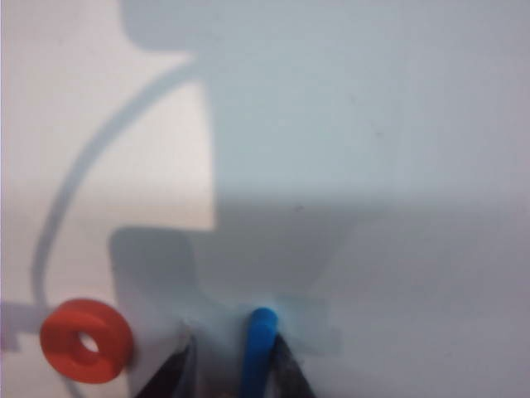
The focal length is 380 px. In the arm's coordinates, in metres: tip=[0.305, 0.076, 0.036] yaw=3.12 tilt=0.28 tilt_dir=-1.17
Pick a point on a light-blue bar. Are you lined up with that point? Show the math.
Light-blue bar: pixel (261, 348)
Going straight down, the gripper lands at: (240, 328)
Offset right in the image ≈ 0.007 m
Offset up in the image ≈ -0.002 m
Image right, in the arm's axes = (cos(yaw), sin(yaw)) = (cos(3.12), sin(3.12)) = (-1.000, 0.022)
Image up, in the arm's axes = (-sin(yaw), cos(yaw)) = (-0.022, -1.000)
Move = offset right × image right + offset up × image up = 0.007 × (-1.000, 0.022) + (-0.002) × (-0.022, -1.000) = (-0.007, 0.002) m
New position = tip + move = (0.305, 0.076) + (-0.007, 0.002) = (0.298, 0.078) m
Length of the move = √((-0.007)² + 0.002²) = 0.007 m
Lined up (within 0.02 m)? 0.007 < 0.02, so yes
